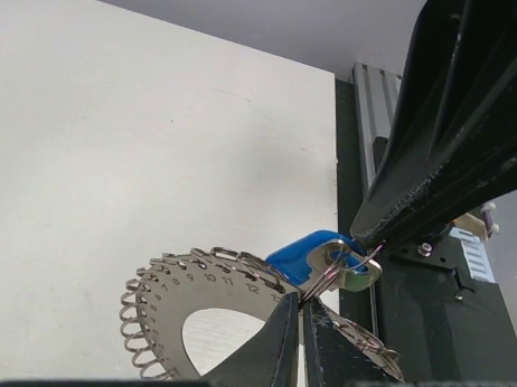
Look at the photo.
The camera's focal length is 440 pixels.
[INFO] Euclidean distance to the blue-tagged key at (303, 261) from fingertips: 16 millimetres
